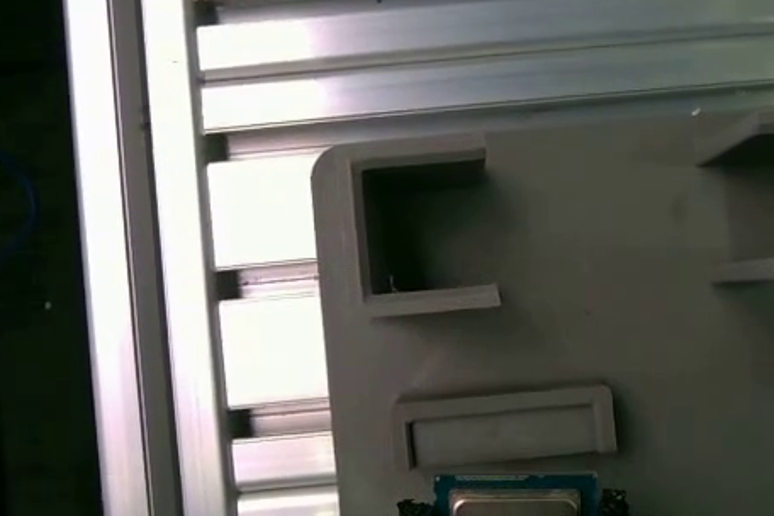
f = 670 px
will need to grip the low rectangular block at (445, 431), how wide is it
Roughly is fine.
2 centimeters

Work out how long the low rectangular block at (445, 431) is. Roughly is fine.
6 centimeters

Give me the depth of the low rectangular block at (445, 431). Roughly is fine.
18 centimeters

